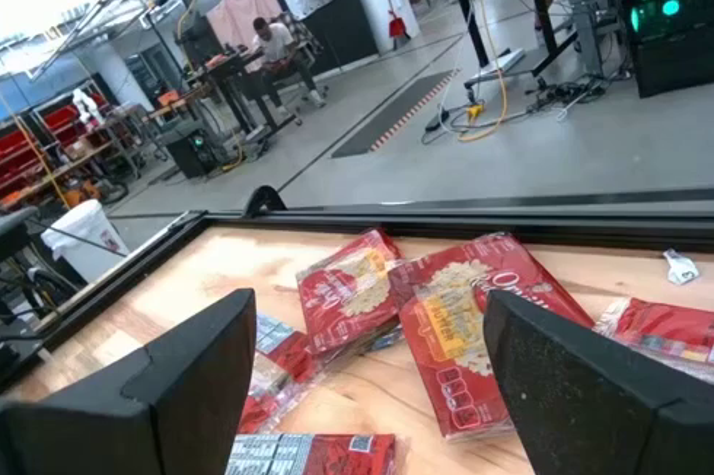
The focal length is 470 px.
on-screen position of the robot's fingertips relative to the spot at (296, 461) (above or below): Above
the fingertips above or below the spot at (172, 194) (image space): Below
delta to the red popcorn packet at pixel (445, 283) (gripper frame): Right 7.5 centimeters / down 10.8 centimeters / forward 22.1 centimeters
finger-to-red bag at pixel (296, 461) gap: 21.1 centimeters
